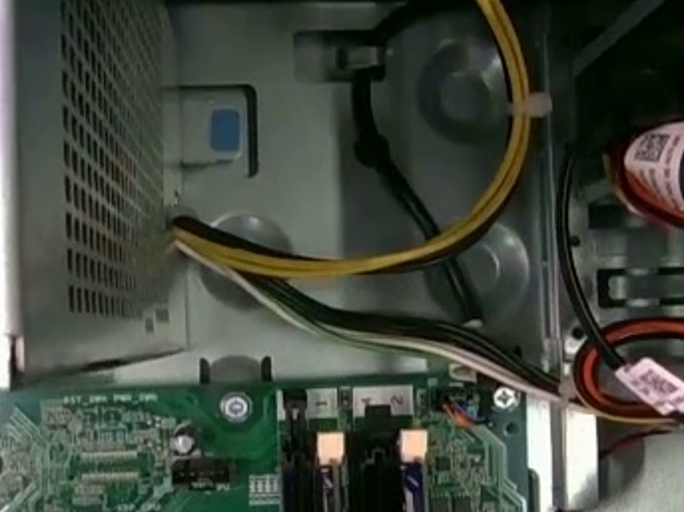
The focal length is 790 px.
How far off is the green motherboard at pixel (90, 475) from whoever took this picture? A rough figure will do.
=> around 20 cm
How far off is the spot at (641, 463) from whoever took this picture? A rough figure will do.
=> around 24 cm
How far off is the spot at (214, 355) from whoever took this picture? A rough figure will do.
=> around 22 cm
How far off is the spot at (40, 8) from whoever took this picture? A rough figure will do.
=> around 8 cm
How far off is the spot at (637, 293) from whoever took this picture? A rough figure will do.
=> around 23 cm
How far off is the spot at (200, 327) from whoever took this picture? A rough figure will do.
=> around 22 cm
